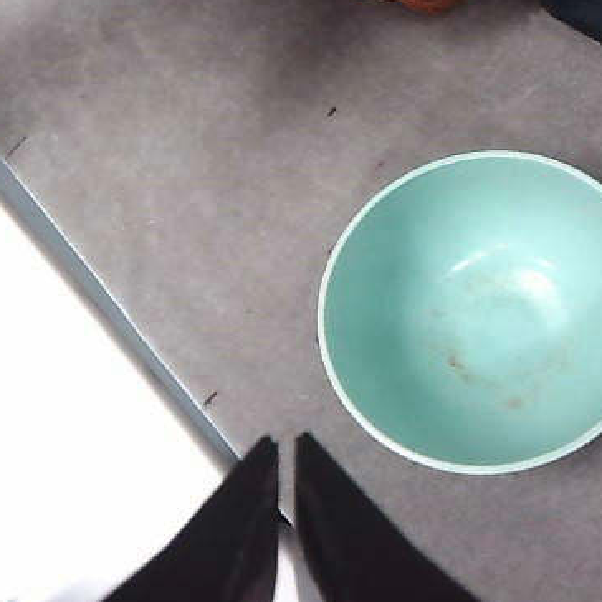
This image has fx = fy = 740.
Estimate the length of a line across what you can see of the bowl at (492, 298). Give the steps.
True size ≈ 12.3 cm
Opposite edges: (490, 151), (490, 472)
Apparent size = 472 - 151 = 321 px
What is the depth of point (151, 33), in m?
0.455
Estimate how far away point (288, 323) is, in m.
0.356
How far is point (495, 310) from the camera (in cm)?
31.7
